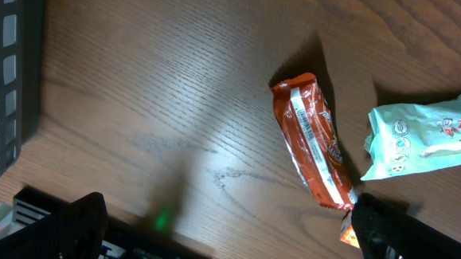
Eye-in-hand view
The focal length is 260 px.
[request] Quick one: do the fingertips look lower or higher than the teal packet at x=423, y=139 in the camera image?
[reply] lower
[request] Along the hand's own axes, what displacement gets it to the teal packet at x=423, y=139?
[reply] right 16 cm / down 4 cm / forward 11 cm
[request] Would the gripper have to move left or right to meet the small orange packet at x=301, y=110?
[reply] right
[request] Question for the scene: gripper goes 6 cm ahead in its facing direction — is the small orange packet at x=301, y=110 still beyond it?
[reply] yes
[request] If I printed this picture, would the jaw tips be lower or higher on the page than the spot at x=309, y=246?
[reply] higher
